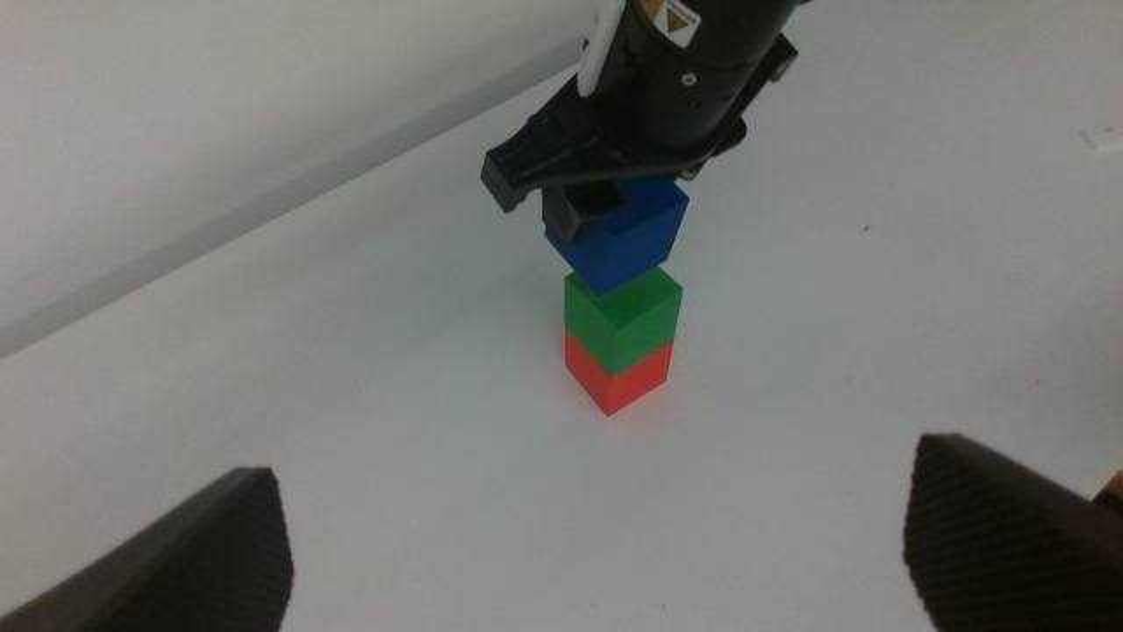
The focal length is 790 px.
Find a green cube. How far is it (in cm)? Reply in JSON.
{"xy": [622, 323], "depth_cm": 44.1}
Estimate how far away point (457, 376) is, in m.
0.529
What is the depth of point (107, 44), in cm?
50.7
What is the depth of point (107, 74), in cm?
52.0
